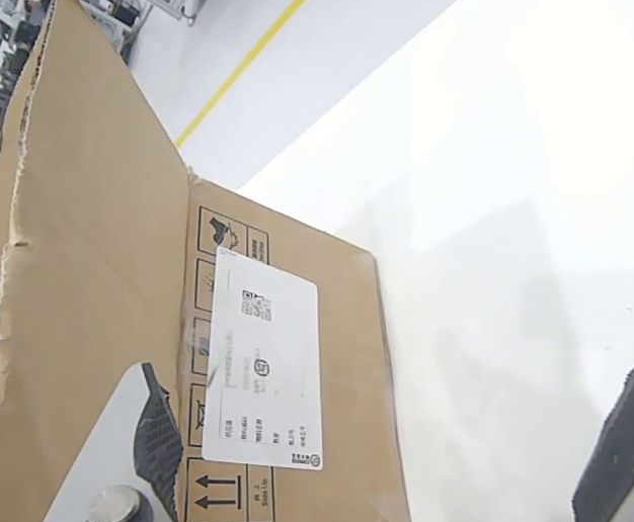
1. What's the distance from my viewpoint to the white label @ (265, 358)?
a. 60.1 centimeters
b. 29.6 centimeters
b
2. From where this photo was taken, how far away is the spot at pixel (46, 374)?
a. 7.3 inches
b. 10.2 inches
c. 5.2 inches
a
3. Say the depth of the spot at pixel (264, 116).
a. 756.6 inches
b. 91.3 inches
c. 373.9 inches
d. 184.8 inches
b
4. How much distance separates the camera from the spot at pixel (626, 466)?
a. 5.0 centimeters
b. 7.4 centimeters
b
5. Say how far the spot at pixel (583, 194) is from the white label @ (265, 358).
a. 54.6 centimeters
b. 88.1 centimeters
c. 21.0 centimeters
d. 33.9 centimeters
c
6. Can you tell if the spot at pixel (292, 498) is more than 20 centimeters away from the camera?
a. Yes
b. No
a
